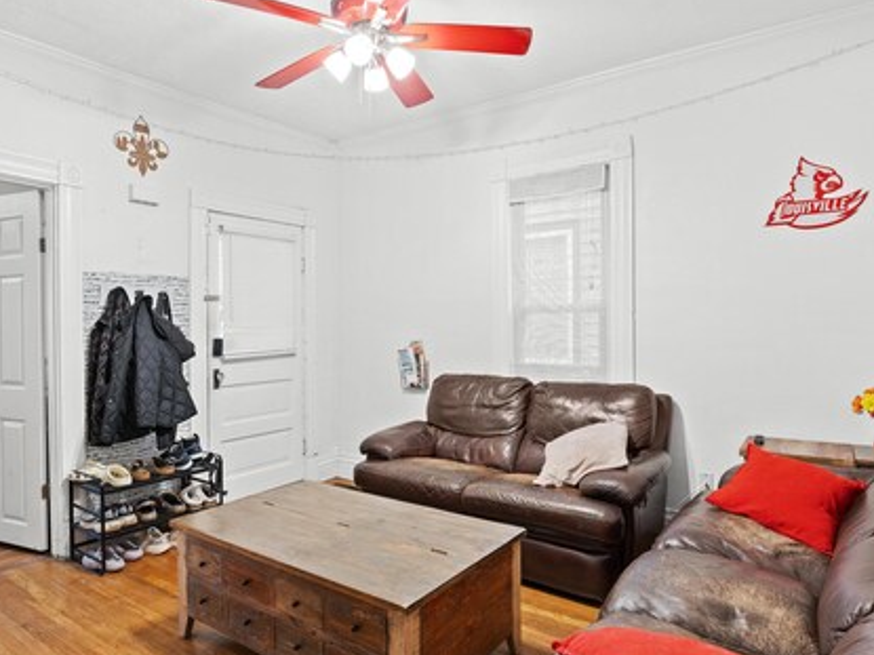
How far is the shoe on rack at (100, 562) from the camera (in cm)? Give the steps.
Edges: (79, 562), (125, 562)
Physical size ≈ 24.4 cm
Size in pixels = 125 - 79 = 46 px
Focal length ≈ 600 px
Depth = focal length × physical size / size in pixels = 600 × 24.4 / 46 = 318.3 cm
